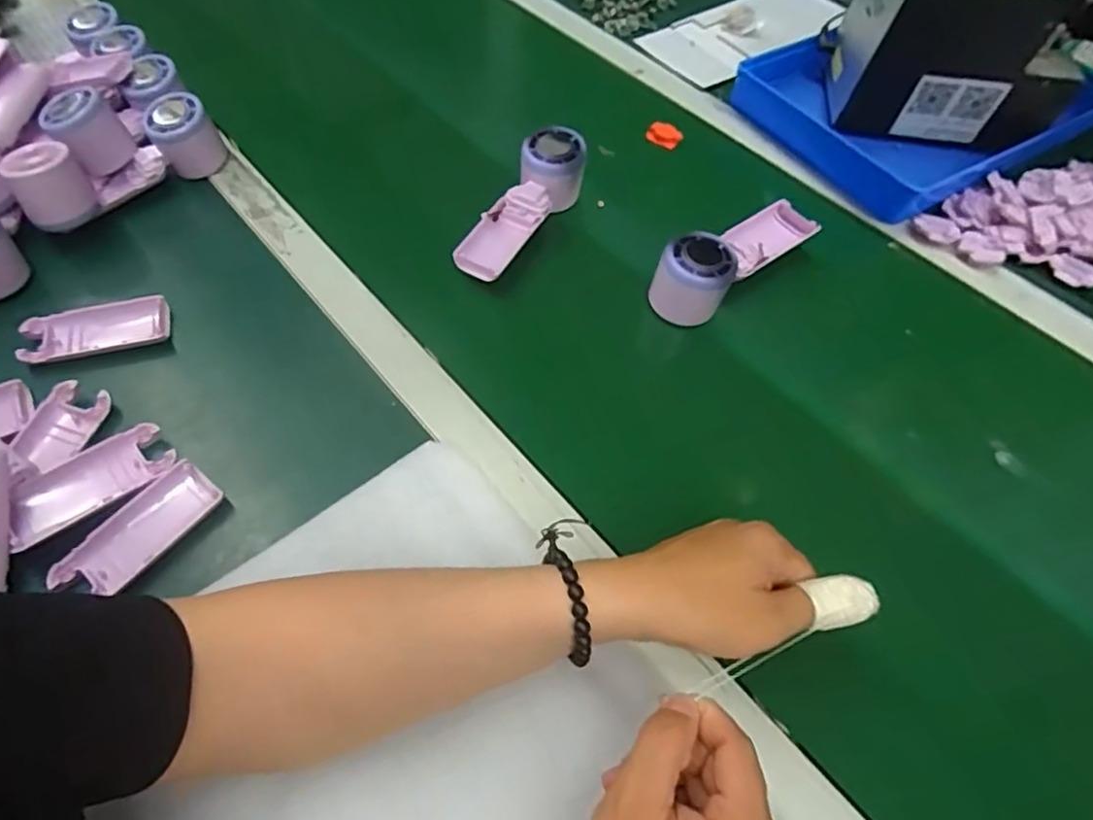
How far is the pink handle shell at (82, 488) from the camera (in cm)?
42.2
